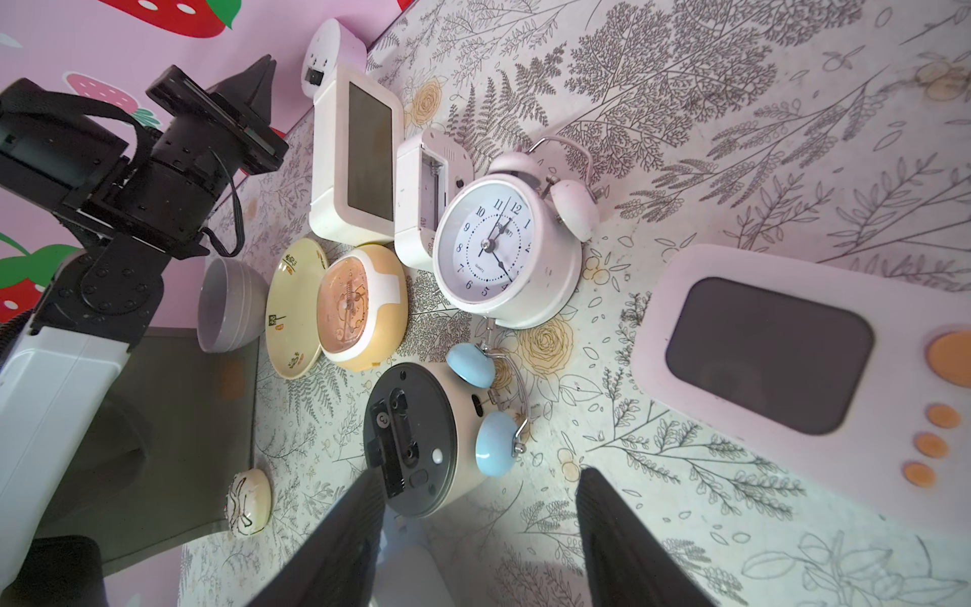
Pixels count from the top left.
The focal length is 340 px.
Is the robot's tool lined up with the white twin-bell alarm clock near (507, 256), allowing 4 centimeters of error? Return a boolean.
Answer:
true
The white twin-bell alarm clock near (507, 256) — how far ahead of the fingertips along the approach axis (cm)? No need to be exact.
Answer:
12 centimeters
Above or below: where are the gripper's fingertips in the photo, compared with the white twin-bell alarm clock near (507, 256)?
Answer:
below
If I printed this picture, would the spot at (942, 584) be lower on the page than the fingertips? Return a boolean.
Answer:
true
